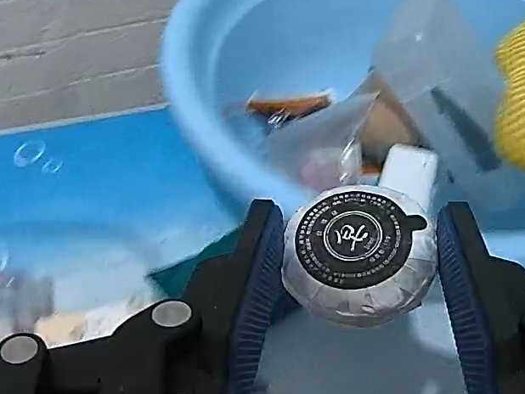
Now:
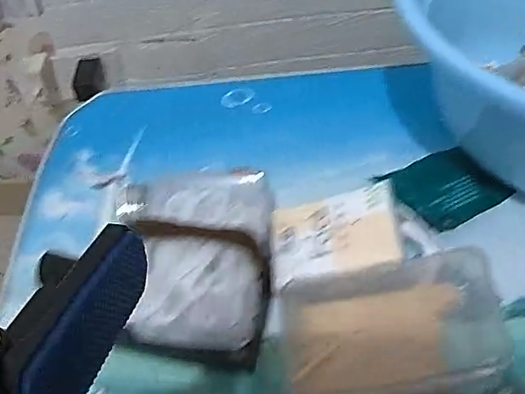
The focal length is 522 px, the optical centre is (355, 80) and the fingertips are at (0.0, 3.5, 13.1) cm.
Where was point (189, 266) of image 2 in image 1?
out of view
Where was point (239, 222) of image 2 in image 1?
out of view
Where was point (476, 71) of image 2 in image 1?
[233, 154]
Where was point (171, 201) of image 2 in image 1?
out of view
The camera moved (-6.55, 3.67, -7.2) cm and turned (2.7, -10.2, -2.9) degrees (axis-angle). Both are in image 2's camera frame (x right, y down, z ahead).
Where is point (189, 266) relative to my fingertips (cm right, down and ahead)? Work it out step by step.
In image 1: out of view, so can't triangulate
Estimated depth ~ 19.6 cm
Right of the camera ~ -6.8 cm
Down from the camera ~ 7.6 cm
Offset = (right, down, depth) - fingertips = (-6.8, 7.6, 19.6) - (0.0, 3.5, 13.1) = (-6.8, 4.1, 6.5) cm
Would the fingertips close on that exact spot? no
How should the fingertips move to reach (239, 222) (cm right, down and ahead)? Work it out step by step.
In image 1: out of view, so can't triangulate
Estimated depth ~ 21.4 cm
Right of the camera ~ -5.0 cm
Down from the camera ~ 6.1 cm
Offset = (right, down, depth) - fingertips = (-5.0, 6.1, 21.4) - (0.0, 3.5, 13.1) = (-5.0, 2.6, 8.3) cm
Would the fingertips close on that exact spot? no
